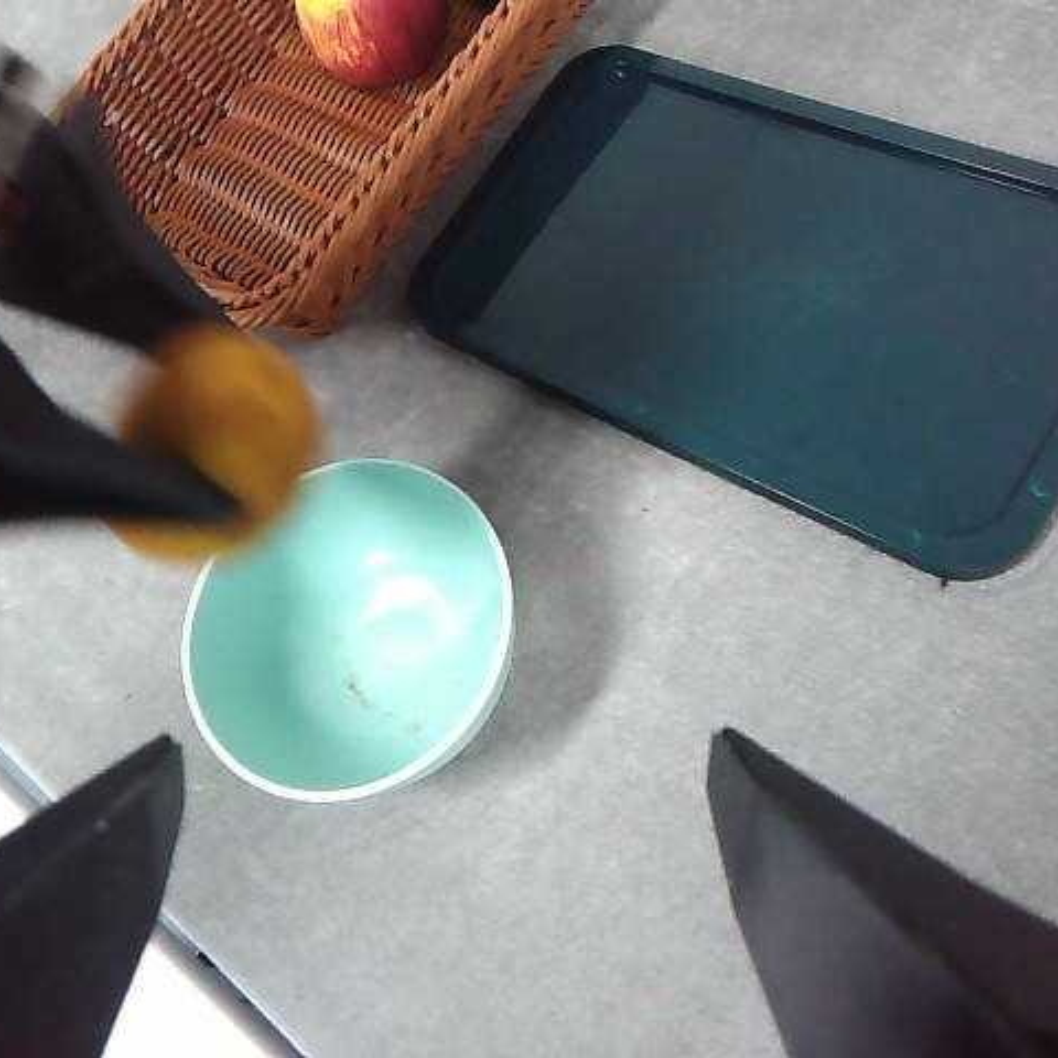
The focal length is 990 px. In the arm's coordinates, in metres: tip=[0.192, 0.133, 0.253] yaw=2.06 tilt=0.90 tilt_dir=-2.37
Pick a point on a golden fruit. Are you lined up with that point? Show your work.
Golden fruit: at (219, 437)
Going straight down, the gripper lands at: (685, 936)
Gap right in the picture ≈ -0.075 m
Gap up in the picture ≈ 0.094 m
Picture right, in the arm's axes = (cos(yaw), sin(yaw)) = (cos(2.06), sin(2.06)) = (-0.470, 0.883)
Picture up, in the arm's axes = (-sin(yaw), cos(yaw)) = (-0.883, -0.470)
Move = gap right × picture right + gap up × picture up = -0.075 × (-0.470, 0.883) + 0.094 × (-0.883, -0.470) = (-0.048, -0.110) m
Goal = tip + move = (0.192, 0.133) + (-0.048, -0.110) = (0.144, 0.023) m
Distance to move = √((-0.048)² + (-0.110)²) = 0.120 m
Lined up (within 0.02 m)? 0.120 ≥ 0.02, so no
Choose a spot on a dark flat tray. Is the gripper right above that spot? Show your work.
Dark flat tray: at (792, 298)
Going straight down, the gripper lands at: (685, 936)
Gap right in the picture ≈ 0.068 m
Gap up in the picture ≈ 0.227 m
Picture right, in the arm's axes = (cos(yaw), sin(yaw)) = (cos(2.06), sin(2.06)) = (-0.470, 0.883)
Picture up, in the arm's axes = (-sin(yaw), cos(yaw)) = (-0.883, -0.470)
Move = gap right × picture right + gap up × picture up = 0.068 × (-0.470, 0.883) + 0.227 × (-0.883, -0.470) = (-0.232, -0.047) m
Goal = tip + move = (0.192, 0.133) + (-0.232, -0.047) = (-0.040, 0.086) m
Distance to move = √((-0.232)² + (-0.047)²) = 0.237 m
Lined up (within 0.02 m)? 0.237 ≥ 0.02, so no
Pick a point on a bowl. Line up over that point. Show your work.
Bowl: at (351, 631)
Going straight down, the gripper lands at: (685, 936)
Gap right in the picture ≈ -0.117 m
Gap up in the picture ≈ 0.114 m
Picture right, in the arm's axes = (cos(yaw), sin(yaw)) = (cos(2.06), sin(2.06)) = (-0.470, 0.883)
Picture up, in the arm's axes = (-sin(yaw), cos(yaw)) = (-0.883, -0.470)
Move = gap right × picture right + gap up × picture up = -0.117 × (-0.470, 0.883) + 0.114 × (-0.883, -0.470) = (-0.046, -0.157) m
Goal = tip + move = (0.192, 0.133) + (-0.046, -0.157) = (0.146, -0.024) m
Distance to move = √((-0.046)² + (-0.157)²) = 0.164 m
Lined up to begin with (within 0.02 m)? 0.164 ≥ 0.02, so no
